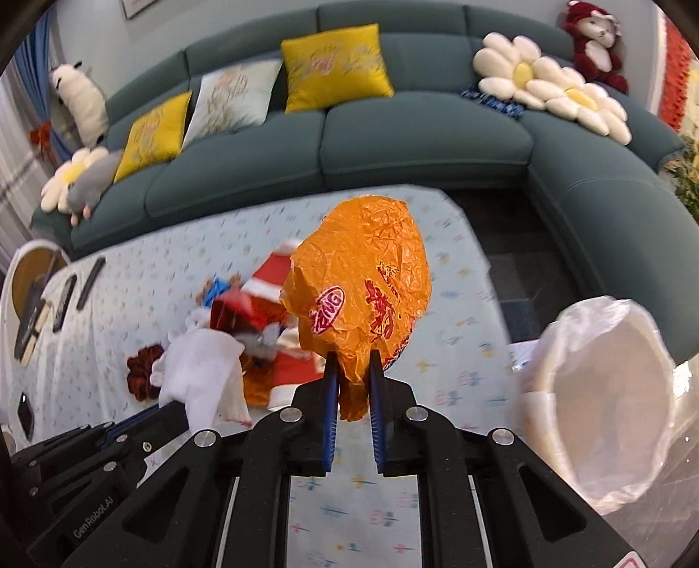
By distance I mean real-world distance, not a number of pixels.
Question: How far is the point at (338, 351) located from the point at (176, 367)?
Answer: 10.0 cm

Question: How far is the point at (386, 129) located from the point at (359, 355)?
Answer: 81.7 cm

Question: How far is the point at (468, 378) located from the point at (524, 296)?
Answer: 69.4 cm

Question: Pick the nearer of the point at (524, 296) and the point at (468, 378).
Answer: the point at (468, 378)

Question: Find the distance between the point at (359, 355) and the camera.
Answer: 11.3 cm

